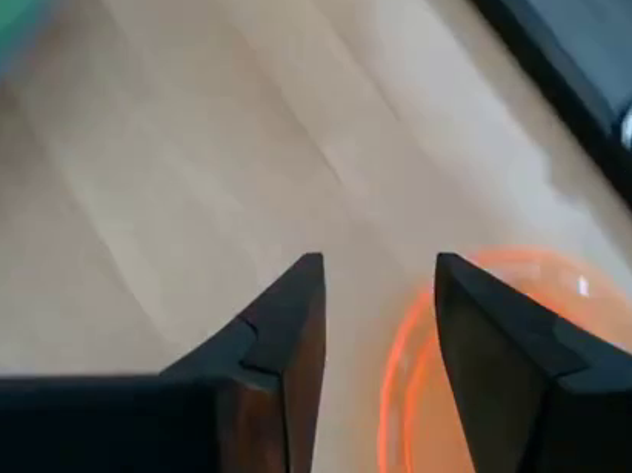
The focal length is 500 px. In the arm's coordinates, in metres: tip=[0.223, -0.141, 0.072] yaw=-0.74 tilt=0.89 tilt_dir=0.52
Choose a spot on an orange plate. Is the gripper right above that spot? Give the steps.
Orange plate: pixel (435, 413)
Where the gripper would land: (277, 351)
Offset right in the picture ~ 0.064 m
Offset up in the picture ~ -0.020 m
Picture right, in the arm's axes = (cos(yaw), sin(yaw)) = (cos(-0.74), sin(-0.74)) = (0.738, -0.674)
Picture up, in the arm's axes = (-sin(yaw), cos(yaw)) = (0.674, 0.738)
Move = offset right * picture right + offset up * picture up = 0.064 * (0.738, -0.674) + (-0.020) * (0.674, 0.738) = (0.034, -0.058) m
New position = tip + move = (0.223, -0.141) + (0.034, -0.058) = (0.257, -0.199) m
Length of the move = sqrt(0.034**2 + (-0.058)**2) = 0.067 m
Lined up (within 0.02 m)? 0.067 >= 0.02, so no
